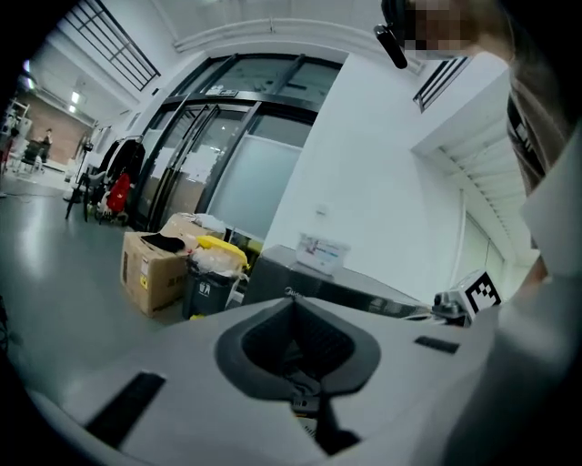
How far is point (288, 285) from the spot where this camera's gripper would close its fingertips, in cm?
18.9

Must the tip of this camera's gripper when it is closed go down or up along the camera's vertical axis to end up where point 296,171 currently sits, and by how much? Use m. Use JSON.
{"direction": "up", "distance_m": 0.598}

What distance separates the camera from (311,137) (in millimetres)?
1193

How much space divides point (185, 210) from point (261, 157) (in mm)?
1199

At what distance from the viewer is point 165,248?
803mm

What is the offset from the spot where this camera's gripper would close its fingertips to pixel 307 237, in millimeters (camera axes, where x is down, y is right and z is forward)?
(-39, 39, 273)

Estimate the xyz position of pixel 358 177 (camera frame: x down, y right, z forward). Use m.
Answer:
(-0.519, 0.638, 1.168)

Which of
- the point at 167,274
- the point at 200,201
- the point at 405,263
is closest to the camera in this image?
the point at 167,274

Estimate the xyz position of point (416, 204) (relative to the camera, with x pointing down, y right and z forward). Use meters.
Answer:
(-0.294, 1.334, 1.139)

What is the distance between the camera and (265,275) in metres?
0.293

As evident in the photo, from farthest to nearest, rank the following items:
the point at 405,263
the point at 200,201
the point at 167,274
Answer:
the point at 200,201 > the point at 405,263 > the point at 167,274

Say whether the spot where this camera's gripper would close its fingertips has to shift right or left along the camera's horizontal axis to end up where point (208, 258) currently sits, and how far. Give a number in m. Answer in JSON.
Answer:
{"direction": "left", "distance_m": 0.535}

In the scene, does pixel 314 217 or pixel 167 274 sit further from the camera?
pixel 314 217

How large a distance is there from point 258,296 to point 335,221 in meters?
1.009

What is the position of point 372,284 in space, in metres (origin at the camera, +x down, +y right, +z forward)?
(0.195, 0.302, 0.449)

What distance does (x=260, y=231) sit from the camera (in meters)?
1.493

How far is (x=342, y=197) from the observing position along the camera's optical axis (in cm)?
116.6

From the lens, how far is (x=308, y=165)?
3.898ft

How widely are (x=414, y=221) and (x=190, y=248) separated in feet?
6.878

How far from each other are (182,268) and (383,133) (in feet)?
7.679

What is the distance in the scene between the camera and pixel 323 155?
1190mm

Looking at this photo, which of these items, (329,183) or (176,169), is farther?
(176,169)

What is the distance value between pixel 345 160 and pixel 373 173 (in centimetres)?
30.6

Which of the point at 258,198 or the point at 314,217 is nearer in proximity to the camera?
the point at 314,217

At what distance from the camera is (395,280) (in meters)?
1.115

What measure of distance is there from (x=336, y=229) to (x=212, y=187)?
1.480 meters

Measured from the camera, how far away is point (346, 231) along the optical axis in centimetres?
115.1
